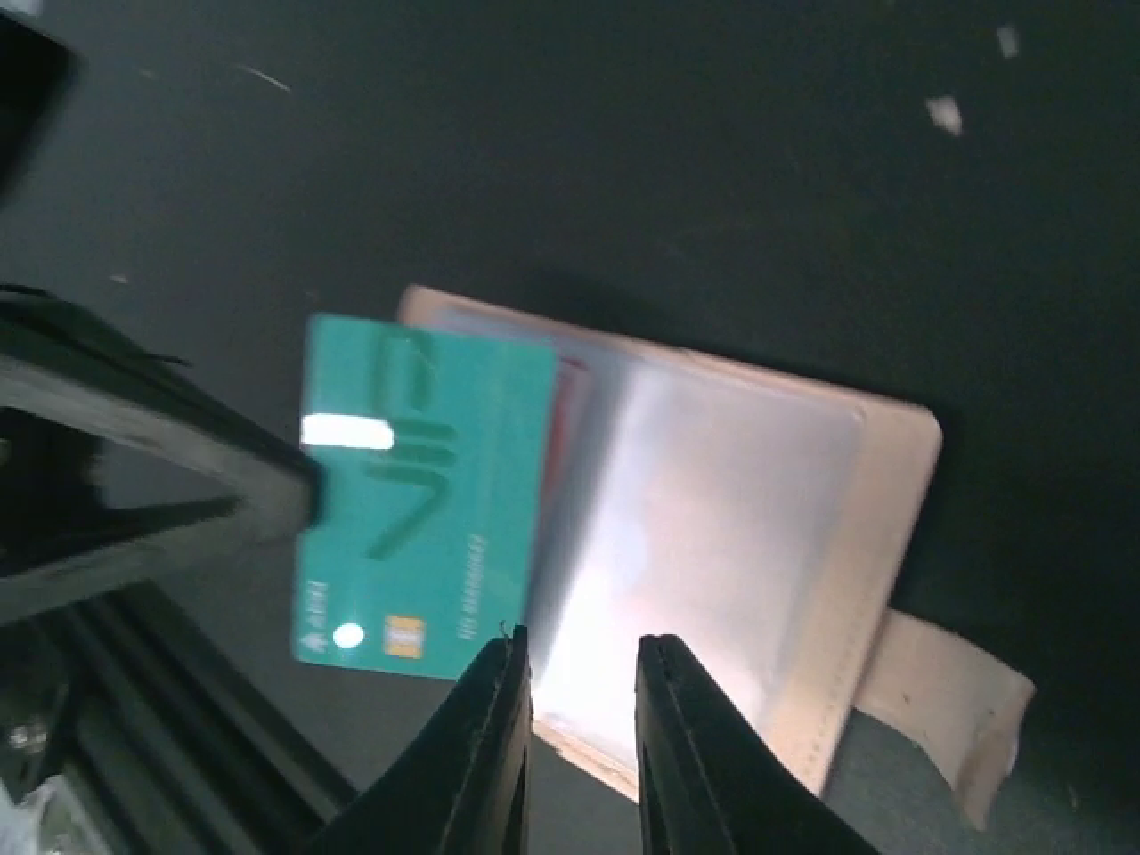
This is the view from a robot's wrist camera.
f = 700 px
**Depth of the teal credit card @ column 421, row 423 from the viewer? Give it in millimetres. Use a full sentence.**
The range from the camera to the teal credit card @ column 421, row 423 is 156 millimetres.

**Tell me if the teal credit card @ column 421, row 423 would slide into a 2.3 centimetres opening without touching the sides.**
nope

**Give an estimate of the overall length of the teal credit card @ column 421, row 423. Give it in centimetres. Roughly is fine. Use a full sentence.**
At its longest, the teal credit card @ column 421, row 423 measures roughly 8 centimetres.

